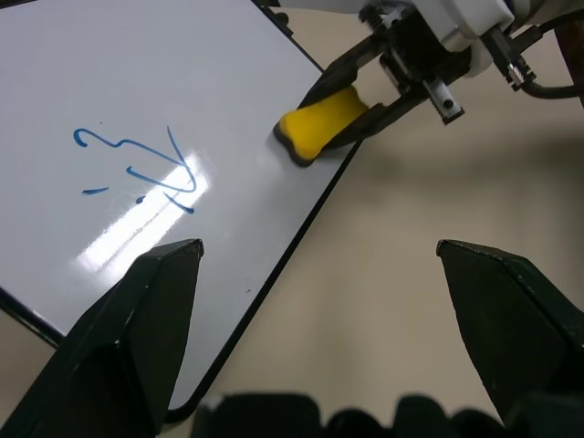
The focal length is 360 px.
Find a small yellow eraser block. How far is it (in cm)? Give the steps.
Position in the image: (307, 128)
Opposite edges: (287, 148), (352, 86)
Apparent size = √((352 - 287)² + (148 - 86)²) = 90 px
Physical size ≈ 6.4 cm
Distance from the camera = focal length · physical size / apparent size = 360 · 6.4 / 90 = 25.6 cm
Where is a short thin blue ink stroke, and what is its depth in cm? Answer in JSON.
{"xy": [88, 192], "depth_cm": 16.5}
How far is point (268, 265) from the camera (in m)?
0.20
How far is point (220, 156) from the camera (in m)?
0.21
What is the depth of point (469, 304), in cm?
8.6
